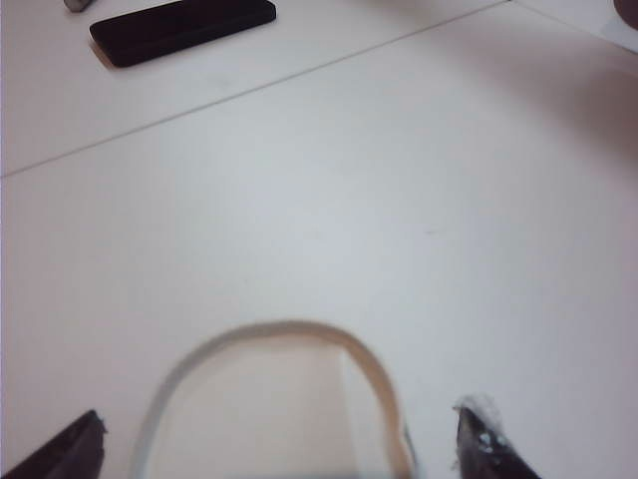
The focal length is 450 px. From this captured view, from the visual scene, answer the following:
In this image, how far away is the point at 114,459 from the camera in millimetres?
180

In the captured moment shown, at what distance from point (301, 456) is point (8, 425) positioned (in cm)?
12.4

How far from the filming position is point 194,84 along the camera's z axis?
36.9 cm

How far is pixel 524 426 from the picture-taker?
0.604ft

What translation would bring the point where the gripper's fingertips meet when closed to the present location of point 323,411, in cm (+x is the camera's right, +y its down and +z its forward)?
(0.8, 3.5, 9.4)

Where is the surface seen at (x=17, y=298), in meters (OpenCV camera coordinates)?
(-0.157, 0.031, 0.233)

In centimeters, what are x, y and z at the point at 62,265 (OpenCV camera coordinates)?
(-14.2, 1.5, 24.7)

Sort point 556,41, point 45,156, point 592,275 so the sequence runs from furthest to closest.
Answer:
1. point 556,41
2. point 45,156
3. point 592,275

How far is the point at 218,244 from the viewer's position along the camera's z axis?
253 mm

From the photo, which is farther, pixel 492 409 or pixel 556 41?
pixel 556 41

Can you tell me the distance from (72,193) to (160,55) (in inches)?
6.96

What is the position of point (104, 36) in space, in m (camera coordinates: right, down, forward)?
(-0.198, -0.181, 0.409)

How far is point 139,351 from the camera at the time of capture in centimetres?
21.1

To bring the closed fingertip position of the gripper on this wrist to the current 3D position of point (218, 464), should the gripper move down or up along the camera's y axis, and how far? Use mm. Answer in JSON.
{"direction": "down", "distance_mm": 51}

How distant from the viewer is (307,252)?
24.8 cm

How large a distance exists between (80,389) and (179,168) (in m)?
0.15

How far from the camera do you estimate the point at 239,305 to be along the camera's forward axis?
0.23m

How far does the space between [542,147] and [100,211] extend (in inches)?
11.19

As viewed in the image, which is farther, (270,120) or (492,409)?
(270,120)

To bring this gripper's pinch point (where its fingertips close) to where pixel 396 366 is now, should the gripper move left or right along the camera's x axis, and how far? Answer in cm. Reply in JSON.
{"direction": "right", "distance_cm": 4.1}

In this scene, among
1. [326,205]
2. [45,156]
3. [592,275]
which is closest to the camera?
[592,275]

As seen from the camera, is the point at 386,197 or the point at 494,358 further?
the point at 386,197

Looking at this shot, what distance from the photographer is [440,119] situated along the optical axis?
12.83 inches

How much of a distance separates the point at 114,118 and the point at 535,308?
31.1 centimetres

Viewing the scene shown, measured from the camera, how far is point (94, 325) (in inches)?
8.69

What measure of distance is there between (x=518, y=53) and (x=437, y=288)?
26.0 centimetres

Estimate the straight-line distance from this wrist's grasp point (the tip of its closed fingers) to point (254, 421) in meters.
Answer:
0.10
